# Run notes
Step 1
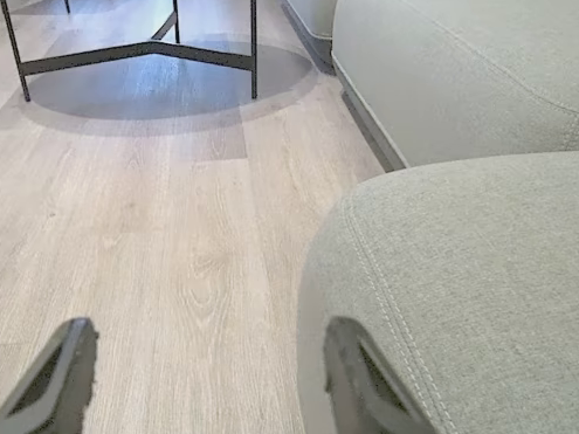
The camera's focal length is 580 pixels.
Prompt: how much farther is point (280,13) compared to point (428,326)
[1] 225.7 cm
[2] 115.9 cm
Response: [1] 225.7 cm

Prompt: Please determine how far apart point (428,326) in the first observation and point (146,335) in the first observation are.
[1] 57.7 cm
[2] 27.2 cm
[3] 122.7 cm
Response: [1] 57.7 cm

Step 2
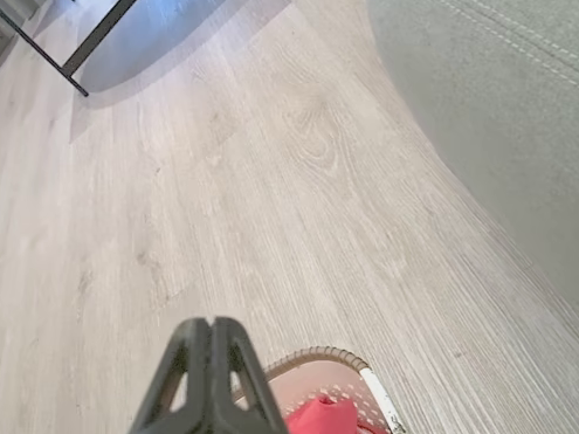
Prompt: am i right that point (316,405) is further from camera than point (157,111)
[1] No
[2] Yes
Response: [1] No

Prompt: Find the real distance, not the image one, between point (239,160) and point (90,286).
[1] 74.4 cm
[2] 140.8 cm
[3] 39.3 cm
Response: [3] 39.3 cm

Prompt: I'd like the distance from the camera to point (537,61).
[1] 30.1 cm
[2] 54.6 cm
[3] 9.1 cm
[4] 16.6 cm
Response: [1] 30.1 cm

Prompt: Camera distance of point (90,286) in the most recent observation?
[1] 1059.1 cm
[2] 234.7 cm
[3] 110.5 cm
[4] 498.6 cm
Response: [3] 110.5 cm

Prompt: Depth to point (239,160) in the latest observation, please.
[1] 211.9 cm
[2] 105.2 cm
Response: [2] 105.2 cm

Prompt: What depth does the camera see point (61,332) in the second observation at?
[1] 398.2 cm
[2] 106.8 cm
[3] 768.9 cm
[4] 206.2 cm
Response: [2] 106.8 cm

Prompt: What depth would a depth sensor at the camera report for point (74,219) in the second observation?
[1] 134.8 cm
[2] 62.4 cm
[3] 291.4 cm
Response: [1] 134.8 cm

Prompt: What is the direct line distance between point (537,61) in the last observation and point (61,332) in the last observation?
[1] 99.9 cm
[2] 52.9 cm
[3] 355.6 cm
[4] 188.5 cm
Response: [1] 99.9 cm

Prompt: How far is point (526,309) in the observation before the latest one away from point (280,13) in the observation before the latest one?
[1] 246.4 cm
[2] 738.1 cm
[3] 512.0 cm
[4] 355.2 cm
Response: [1] 246.4 cm

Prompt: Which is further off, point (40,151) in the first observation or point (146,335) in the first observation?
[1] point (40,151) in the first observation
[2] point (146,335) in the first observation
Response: [1] point (40,151) in the first observation

